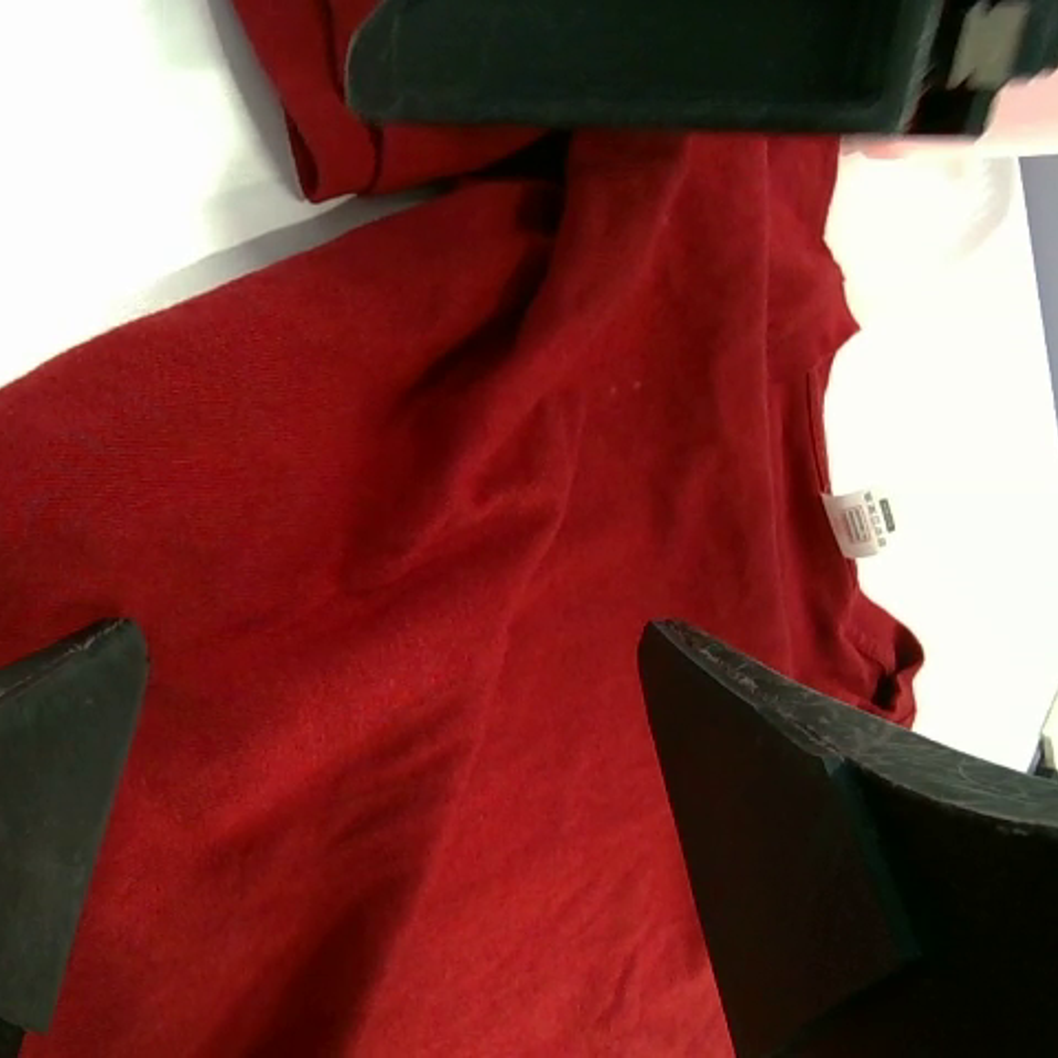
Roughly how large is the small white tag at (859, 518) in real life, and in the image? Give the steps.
Physical span ≈ 2.4 cm
Opposite edges: (855, 492), (866, 557)
Apparent span = √((866 - 855)² + (557 - 492)²) = 66 px
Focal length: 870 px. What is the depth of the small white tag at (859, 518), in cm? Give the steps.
Distance from the camera = focal length · physical span / apparent span = 870 · 2.4 / 66 = 31.6 cm
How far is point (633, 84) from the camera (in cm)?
12.2
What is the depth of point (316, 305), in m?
0.164
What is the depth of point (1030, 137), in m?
0.290
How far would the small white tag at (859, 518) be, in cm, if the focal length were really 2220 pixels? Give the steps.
Distance from the camera = focal length · physical span / apparent span = 2220 · 2.4 / 66 = 80.7 cm
